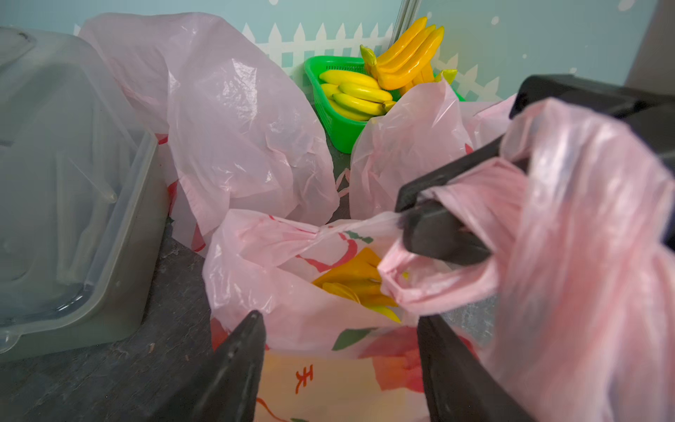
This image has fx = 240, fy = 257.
1. Could you estimate how far the spot at (205, 224) is from the camera? Use millimeters.
223 millimetres
2. the depth at the spot at (260, 328)? Use millimeters.
91 millimetres
3. The spot at (74, 315) closer than 74 millimetres to the lens?
nope
4. I'd like the distance from the camera to the spot at (235, 184). Use millimeters.
218 millimetres
